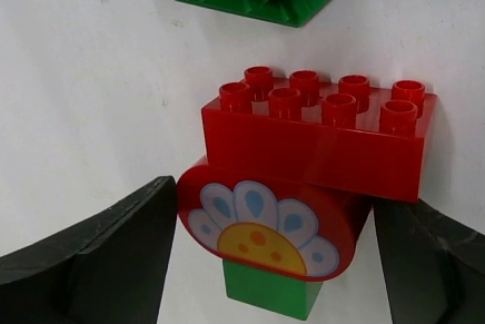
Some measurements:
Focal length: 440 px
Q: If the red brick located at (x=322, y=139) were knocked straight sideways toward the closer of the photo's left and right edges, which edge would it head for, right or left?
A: right
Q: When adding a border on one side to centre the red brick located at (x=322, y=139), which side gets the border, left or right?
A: right
